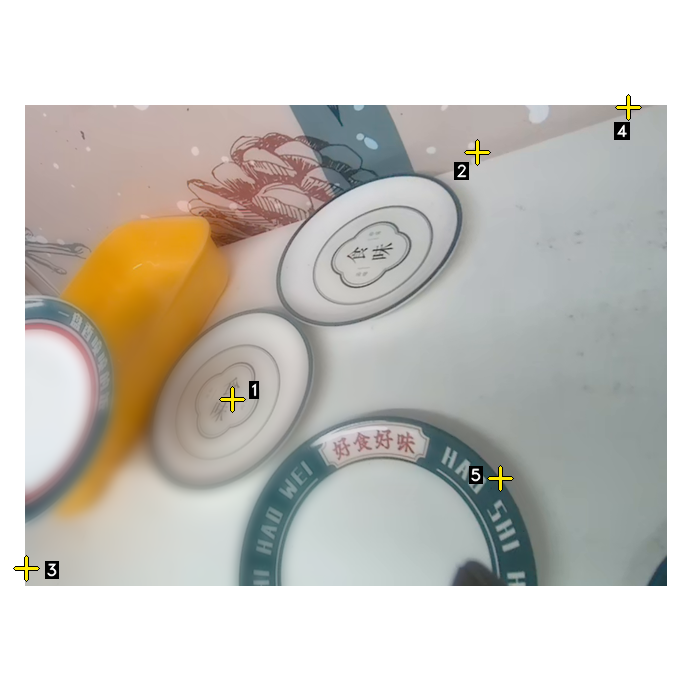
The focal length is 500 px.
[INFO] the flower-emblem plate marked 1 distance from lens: 47.4 cm
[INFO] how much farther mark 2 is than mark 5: 20.0 cm
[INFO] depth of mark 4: 49.3 cm
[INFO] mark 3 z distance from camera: 46.2 cm
